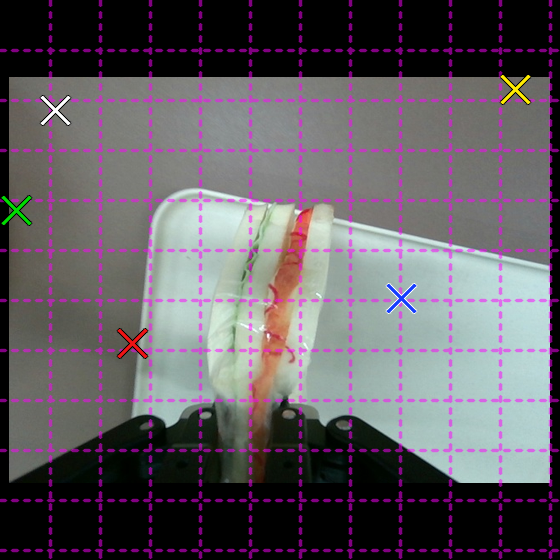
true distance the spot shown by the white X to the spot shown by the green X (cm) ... 7.8
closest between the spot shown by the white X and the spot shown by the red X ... spot shown by the white X
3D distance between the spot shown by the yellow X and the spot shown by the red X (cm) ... 32.8
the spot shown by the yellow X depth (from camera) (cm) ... 21.2
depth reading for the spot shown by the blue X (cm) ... 24.8
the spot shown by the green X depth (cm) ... 24.0
